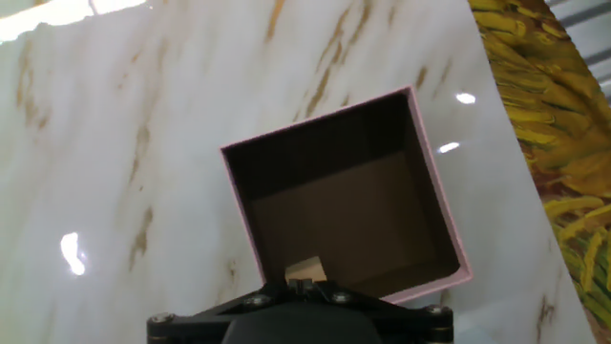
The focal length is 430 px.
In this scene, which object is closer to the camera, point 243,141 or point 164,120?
point 243,141

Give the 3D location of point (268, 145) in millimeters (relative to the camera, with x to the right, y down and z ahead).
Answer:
(-34, -19, 368)

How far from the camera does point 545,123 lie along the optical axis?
0.374 m

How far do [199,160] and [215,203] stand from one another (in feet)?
0.129

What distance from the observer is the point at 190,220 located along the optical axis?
36.9 cm

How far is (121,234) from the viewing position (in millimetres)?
367

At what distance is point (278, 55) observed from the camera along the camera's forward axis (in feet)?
1.218

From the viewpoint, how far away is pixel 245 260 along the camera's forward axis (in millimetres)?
370

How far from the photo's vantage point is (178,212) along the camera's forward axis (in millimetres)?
369

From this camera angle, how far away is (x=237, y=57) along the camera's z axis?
14.58 inches

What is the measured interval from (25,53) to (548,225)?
18.57 inches

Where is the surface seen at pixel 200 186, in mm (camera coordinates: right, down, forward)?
(-92, 16, 369)

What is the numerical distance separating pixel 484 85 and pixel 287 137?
0.176 metres

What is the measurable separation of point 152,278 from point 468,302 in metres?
0.272

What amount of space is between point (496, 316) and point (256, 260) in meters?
0.222

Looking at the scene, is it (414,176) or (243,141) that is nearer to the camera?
(243,141)

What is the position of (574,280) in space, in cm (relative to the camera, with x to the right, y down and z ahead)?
(23.2, 9.8, 37.9)

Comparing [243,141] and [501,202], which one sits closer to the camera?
[243,141]

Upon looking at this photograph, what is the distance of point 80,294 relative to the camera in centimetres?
36.6

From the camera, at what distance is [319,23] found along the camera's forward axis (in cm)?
37.2

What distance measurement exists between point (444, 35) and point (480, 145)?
0.329 ft
